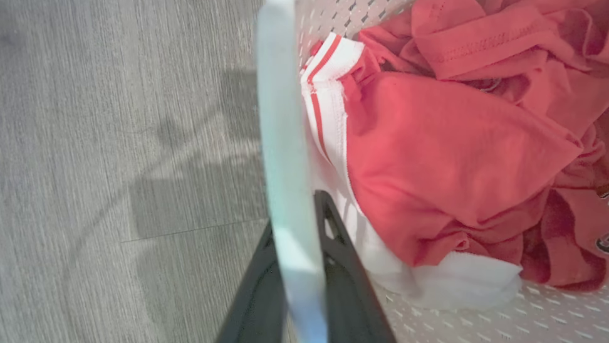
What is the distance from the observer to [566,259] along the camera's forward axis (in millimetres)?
184

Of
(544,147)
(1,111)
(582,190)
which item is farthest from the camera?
(1,111)

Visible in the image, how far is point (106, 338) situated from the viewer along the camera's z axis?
0.25 meters

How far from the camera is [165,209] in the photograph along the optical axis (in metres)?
0.24

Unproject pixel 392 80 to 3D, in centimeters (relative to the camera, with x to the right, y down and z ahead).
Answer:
(5.1, -5.3, 17.5)

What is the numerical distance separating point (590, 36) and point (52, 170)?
1.217ft

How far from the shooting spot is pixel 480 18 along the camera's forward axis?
160mm

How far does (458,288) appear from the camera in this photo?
179 millimetres

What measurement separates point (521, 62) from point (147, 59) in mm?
255

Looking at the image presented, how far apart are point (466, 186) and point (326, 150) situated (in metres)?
0.09

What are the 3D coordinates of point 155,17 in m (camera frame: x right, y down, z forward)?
(-0.116, -0.119, 0.235)

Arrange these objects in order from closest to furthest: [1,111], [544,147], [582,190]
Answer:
[544,147], [582,190], [1,111]

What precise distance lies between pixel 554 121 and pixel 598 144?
0.06 m

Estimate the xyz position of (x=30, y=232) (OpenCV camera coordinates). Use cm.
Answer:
(-21.0, 4.7, 23.7)

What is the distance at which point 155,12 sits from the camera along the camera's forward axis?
9.24 inches

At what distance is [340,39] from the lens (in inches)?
6.71

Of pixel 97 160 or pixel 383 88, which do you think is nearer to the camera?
pixel 383 88

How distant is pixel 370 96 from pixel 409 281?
4.47 inches

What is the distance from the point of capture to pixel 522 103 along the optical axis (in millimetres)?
165

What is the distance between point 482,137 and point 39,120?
310 millimetres

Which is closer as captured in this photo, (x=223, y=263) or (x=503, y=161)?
(x=503, y=161)

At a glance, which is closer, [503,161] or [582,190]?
[503,161]

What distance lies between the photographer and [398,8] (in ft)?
0.60
